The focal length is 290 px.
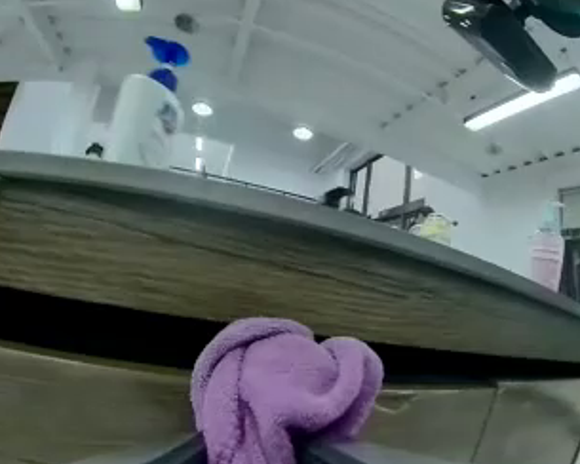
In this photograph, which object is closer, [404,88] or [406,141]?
[404,88]

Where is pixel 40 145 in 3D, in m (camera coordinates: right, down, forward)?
(-2.618, -1.079, 2.429)

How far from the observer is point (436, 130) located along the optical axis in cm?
343.1

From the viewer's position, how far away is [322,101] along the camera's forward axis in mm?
3389

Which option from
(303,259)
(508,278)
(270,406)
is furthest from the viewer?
(508,278)

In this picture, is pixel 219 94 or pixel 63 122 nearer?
pixel 63 122

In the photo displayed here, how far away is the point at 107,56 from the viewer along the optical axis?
2609 mm

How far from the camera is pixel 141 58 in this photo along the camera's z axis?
271.5 cm

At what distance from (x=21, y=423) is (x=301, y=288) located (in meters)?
0.17

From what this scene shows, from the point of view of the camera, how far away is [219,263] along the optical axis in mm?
137

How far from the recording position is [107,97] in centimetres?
310.9

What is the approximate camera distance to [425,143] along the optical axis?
12.357 ft

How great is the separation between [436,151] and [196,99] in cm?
318.2

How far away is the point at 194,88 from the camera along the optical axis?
3.12 m

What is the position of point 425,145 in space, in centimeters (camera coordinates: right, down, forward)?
(181.1, -118.9, 380.9)

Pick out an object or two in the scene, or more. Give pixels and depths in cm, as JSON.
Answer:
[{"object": "cabinet door", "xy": [77, 404], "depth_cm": 9.8}]

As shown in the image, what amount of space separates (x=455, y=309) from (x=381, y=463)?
157 millimetres

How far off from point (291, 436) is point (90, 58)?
3.92m
